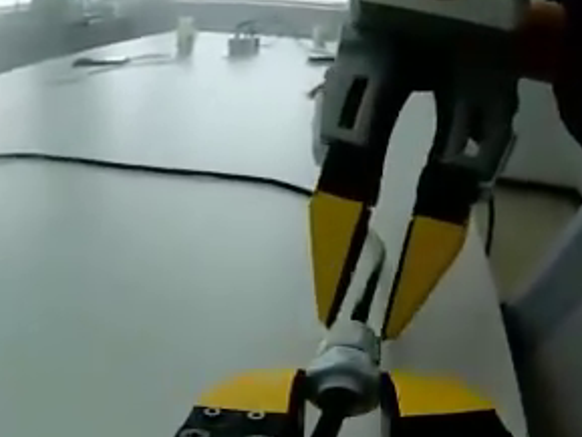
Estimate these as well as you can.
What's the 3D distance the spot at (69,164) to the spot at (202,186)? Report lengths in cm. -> 18.6 centimetres
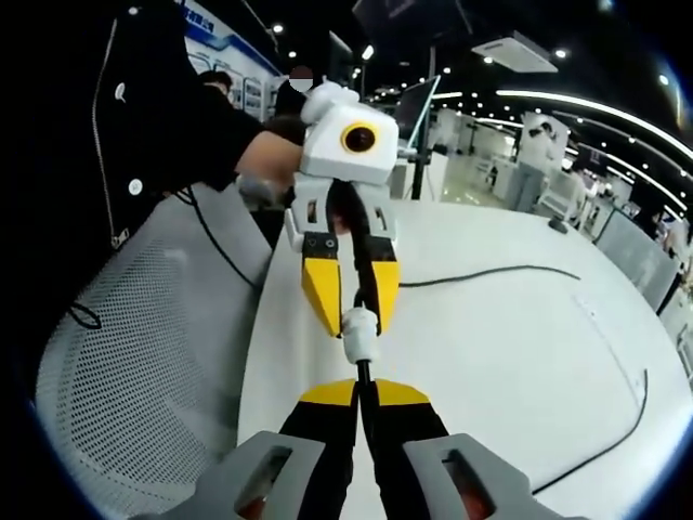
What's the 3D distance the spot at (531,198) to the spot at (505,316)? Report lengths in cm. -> 343.8 centimetres
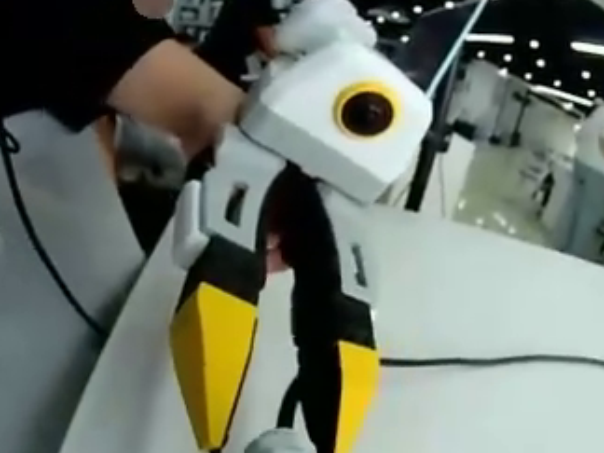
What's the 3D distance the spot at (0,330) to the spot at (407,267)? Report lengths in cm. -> 42.3 centimetres
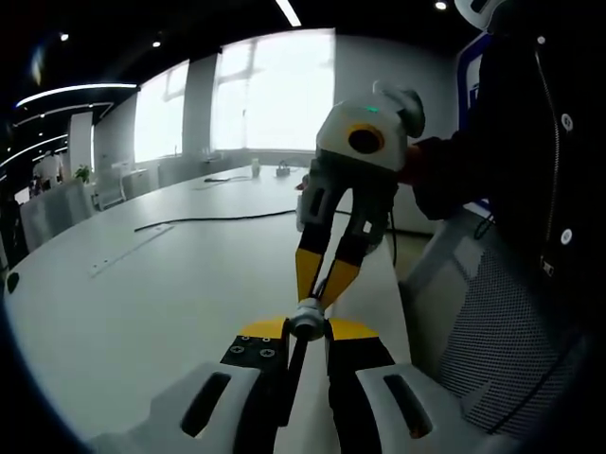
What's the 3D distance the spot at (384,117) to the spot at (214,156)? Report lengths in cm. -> 285.4 centimetres
